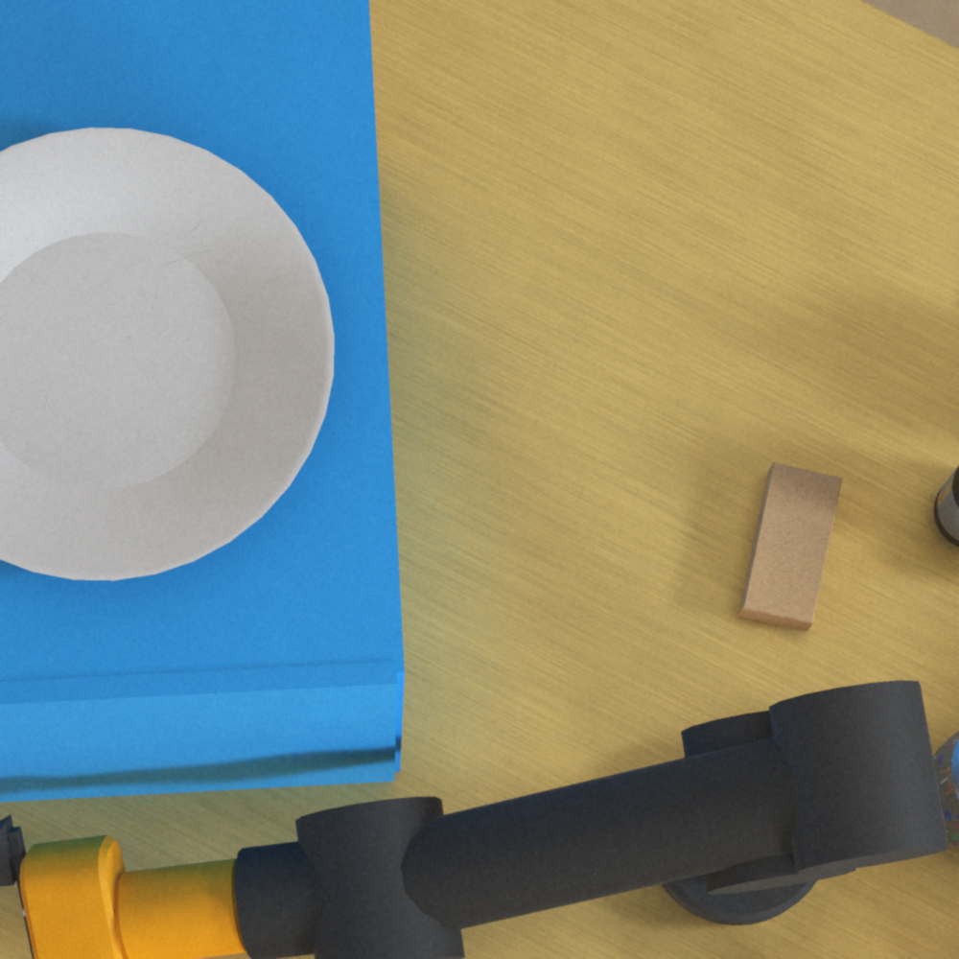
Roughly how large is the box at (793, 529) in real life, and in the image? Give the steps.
Physical span ≈ 8.7 cm
Edges: (774, 623), (806, 470)
Span in pixels = √((806 - 774)² + (623 - 470)²) = 156 px
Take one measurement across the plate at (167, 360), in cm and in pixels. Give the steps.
Physical span ≈ 20.2 cm
Edges: (167, 136), (167, 570)
Span in pixels = 570 - 136 = 434 px
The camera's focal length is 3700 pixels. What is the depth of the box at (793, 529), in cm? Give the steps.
Depth = focal length × physical span / span in pixels = 3700 × 8.7 / 156 = 206.3 cm
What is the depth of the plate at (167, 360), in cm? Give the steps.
Depth = focal length × physical span / span in pixels = 3700 × 20.2 / 434 = 172.2 cm
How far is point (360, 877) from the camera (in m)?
1.877
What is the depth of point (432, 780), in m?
2.056
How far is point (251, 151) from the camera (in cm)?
171.9
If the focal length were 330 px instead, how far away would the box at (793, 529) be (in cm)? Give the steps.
Depth = focal length × physical span / span in pixels = 330 × 8.7 / 156 = 18.4 cm
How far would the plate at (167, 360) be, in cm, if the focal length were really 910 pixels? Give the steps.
Depth = focal length × physical span / span in pixels = 910 × 20.2 / 434 = 42.4 cm
